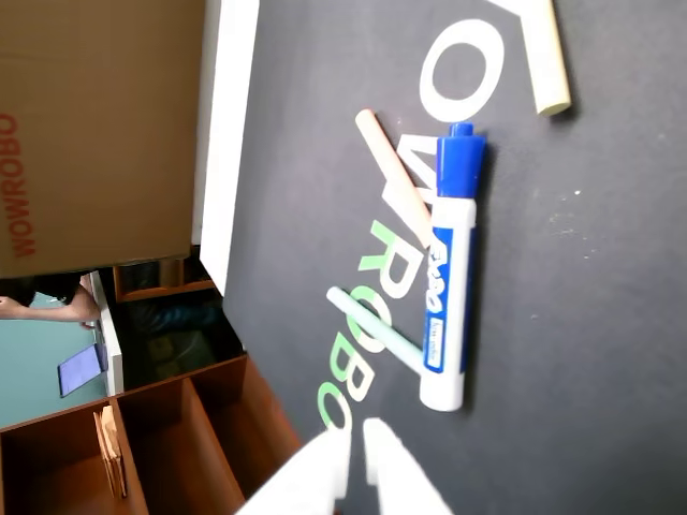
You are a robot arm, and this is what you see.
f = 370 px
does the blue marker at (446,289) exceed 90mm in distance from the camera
Yes
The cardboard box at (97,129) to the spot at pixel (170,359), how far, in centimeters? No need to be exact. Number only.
170
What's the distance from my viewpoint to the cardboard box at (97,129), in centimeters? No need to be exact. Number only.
41
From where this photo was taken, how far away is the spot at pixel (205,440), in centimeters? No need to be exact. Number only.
146
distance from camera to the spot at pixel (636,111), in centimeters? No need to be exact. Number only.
11
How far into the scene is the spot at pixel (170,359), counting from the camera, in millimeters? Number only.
1869
